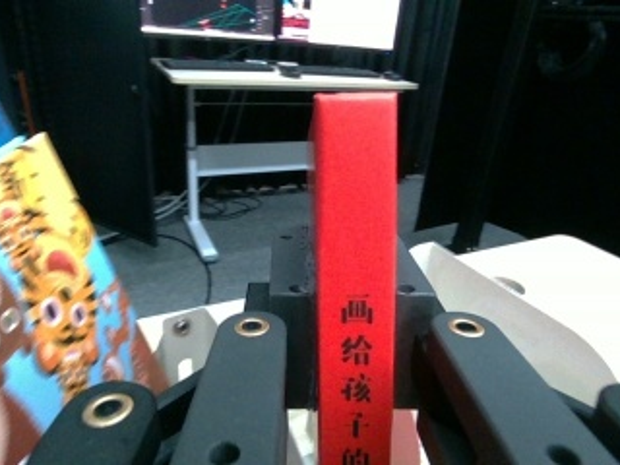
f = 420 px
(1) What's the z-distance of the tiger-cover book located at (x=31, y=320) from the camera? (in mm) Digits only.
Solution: 116
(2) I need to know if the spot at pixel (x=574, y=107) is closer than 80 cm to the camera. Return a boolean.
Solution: False
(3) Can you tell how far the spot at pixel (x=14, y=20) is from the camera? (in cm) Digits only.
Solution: 145.0
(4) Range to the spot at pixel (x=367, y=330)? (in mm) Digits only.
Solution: 67
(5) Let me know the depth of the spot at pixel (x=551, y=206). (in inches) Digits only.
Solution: 63.4
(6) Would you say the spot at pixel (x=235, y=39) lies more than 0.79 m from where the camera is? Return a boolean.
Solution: True
